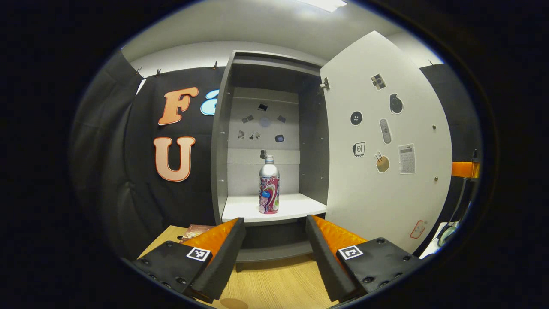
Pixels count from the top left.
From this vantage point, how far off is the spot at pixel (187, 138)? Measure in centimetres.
around 67.4 cm
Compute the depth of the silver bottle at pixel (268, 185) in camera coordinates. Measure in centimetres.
around 37.2 cm
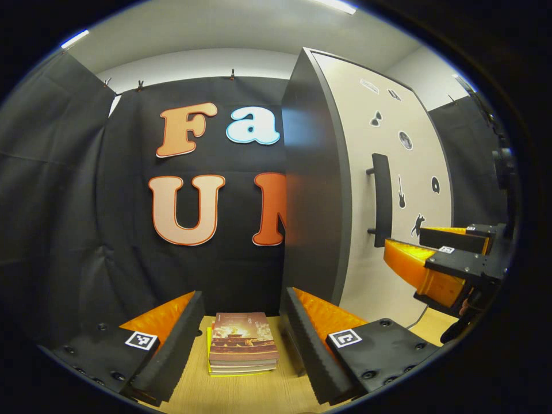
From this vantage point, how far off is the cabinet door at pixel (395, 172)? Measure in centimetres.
around 27.2 cm
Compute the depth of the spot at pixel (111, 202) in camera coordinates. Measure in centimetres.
around 54.4 cm
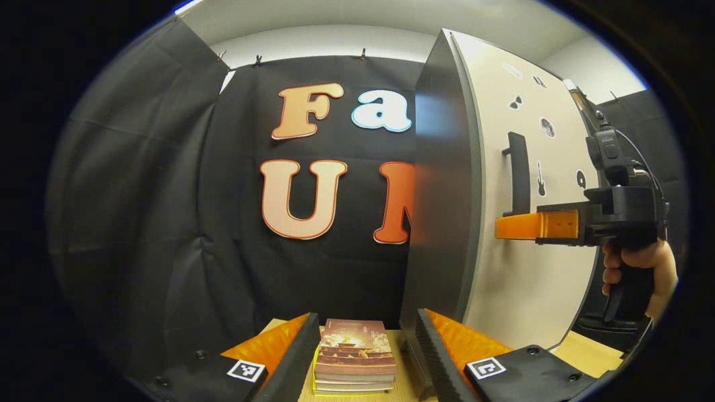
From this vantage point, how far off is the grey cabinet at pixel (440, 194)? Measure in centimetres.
around 37.1 cm
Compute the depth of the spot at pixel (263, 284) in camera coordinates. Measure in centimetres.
around 70.5 cm
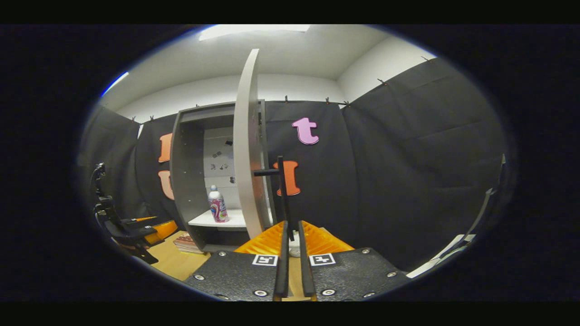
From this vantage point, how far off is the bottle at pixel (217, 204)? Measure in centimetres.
around 53.4 cm
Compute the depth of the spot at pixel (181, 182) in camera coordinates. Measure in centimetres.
around 51.3 cm
